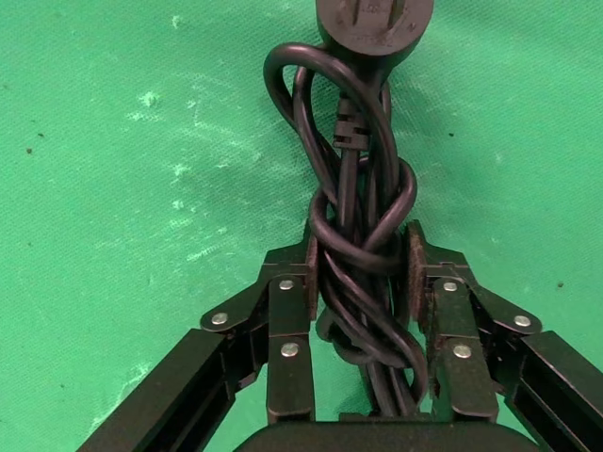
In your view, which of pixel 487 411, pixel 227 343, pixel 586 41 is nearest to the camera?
pixel 487 411

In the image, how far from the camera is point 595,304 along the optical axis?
0.173m

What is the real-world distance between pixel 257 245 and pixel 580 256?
0.463ft

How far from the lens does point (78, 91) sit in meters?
0.164

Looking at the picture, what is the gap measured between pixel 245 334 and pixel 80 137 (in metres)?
0.111

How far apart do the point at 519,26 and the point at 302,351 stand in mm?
145

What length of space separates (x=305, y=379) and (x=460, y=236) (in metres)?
0.109

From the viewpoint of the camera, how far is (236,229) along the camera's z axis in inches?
6.86

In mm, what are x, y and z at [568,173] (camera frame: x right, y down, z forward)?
(111, -22, 161)

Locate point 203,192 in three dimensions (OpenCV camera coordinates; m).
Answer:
(-0.039, -0.014, 0.172)

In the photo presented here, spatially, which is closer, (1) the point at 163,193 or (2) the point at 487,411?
(2) the point at 487,411

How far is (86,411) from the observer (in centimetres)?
19.8

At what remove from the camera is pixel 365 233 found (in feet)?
0.481

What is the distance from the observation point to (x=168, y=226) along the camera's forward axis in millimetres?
176

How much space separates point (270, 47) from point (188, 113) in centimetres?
4.1

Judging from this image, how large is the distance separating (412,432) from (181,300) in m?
0.135

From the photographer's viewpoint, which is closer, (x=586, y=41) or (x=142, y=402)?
(x=142, y=402)

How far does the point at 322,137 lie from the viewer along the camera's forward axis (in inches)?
5.74

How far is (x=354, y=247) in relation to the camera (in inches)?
5.50

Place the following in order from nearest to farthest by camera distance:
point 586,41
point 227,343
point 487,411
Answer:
point 487,411 < point 227,343 < point 586,41

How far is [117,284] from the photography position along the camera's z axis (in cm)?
18.2

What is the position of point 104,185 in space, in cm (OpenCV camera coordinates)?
(-7.9, -1.6, 17.2)
